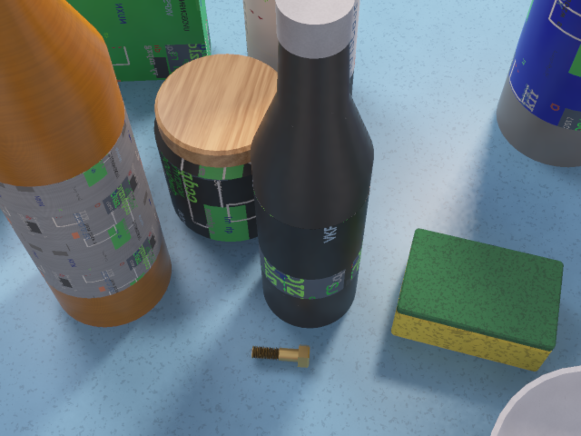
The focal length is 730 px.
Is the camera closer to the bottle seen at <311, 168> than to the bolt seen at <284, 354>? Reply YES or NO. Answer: YES
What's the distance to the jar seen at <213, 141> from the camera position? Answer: 41.1 cm
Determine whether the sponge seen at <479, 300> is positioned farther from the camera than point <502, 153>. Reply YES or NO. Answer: NO
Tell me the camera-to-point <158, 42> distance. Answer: 53.4 cm
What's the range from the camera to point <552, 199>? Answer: 50.1 cm
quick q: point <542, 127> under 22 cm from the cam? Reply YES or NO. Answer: NO
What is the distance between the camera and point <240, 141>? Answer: 41.1 cm
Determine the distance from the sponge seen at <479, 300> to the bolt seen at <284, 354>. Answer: 11.8 cm
